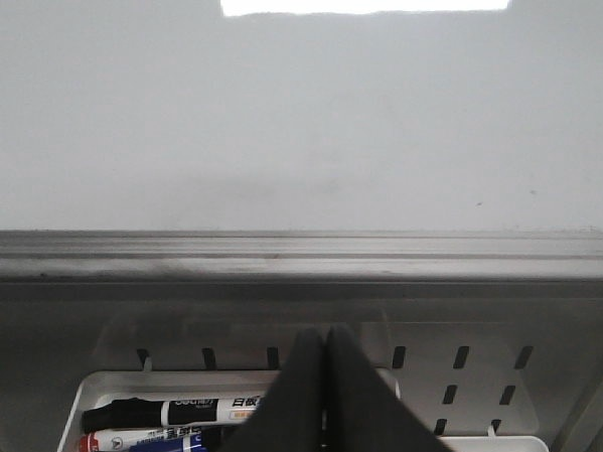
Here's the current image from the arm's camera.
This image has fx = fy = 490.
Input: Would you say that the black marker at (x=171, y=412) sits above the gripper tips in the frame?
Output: No.
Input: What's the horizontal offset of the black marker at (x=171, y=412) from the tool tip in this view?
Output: 9.1 cm left or so.
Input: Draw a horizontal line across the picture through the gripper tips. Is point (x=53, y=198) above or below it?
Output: In the picture, point (x=53, y=198) is above the gripper tips.
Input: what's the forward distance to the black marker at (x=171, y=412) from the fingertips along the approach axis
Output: 14.2 cm in the pointing direction.
